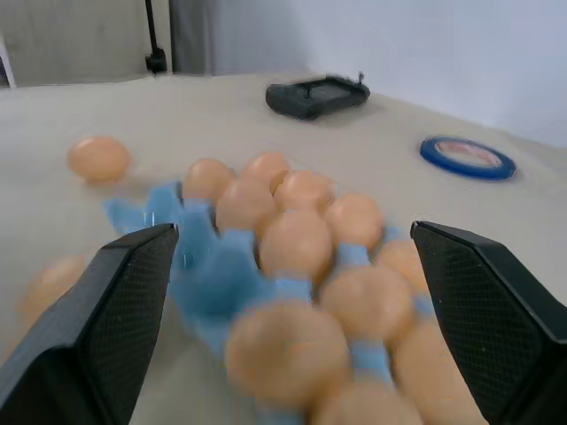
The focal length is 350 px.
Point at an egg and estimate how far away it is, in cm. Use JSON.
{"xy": [101, 159], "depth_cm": 30.8}
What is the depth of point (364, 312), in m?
0.17
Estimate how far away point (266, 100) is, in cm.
58.6
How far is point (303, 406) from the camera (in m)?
0.13
